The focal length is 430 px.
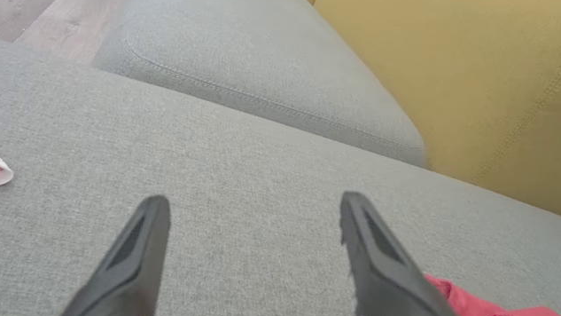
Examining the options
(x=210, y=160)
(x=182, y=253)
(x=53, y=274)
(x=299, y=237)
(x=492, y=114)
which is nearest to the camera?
(x=53, y=274)

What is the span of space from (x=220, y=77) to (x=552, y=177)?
56.7 cm

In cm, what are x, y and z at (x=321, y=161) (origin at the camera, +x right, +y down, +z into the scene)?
(3.9, 0.4, 42.5)

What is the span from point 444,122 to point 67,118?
0.683 meters

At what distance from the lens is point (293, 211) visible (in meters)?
0.325

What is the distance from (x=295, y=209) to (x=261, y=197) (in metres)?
0.027

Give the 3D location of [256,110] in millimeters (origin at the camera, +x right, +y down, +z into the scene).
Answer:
(-35, -69, 633)

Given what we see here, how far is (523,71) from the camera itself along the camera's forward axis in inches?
27.52

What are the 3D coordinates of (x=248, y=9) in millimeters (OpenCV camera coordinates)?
(-67, -309, 909)

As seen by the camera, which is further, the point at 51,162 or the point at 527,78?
the point at 527,78

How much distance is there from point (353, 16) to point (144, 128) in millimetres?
1079

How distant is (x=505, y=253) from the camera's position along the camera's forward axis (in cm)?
41.3

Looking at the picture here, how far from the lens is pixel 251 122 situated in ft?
1.486

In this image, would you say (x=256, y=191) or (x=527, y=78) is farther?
(x=527, y=78)

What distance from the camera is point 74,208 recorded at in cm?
24.1

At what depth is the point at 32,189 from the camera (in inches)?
9.45

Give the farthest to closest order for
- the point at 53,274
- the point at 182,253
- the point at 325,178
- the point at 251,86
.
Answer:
the point at 251,86 > the point at 325,178 > the point at 182,253 > the point at 53,274

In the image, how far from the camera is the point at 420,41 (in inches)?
37.74

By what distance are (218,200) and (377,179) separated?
0.198 meters

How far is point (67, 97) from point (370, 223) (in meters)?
0.318

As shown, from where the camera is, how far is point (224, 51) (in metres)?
0.657

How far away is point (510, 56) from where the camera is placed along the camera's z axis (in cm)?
72.8

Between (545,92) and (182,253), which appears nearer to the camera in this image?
(182,253)
